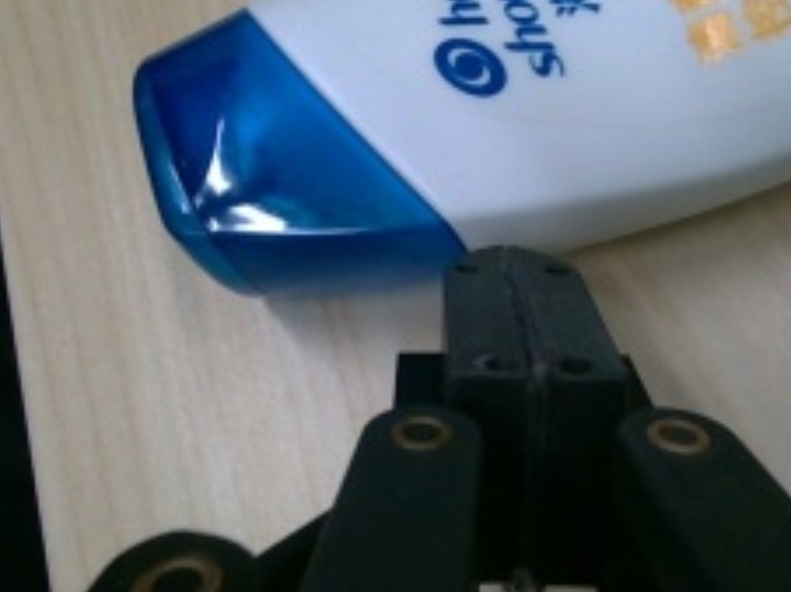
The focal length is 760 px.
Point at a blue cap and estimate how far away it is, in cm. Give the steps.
Location: (292, 211)
Edges: (149, 60), (364, 286)
Apparent size = √((364 − 149)² + (286 − 60)²) = 312 px
Physical size ≈ 4.8 cm
Depth = focal length × physical size ÷ apparent size = 760 × 4.8 ÷ 312 = 11.7 cm
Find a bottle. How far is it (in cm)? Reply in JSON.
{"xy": [722, 1], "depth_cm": 10.5}
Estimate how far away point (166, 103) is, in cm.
11.3
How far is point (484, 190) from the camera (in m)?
0.105
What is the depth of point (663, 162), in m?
0.108
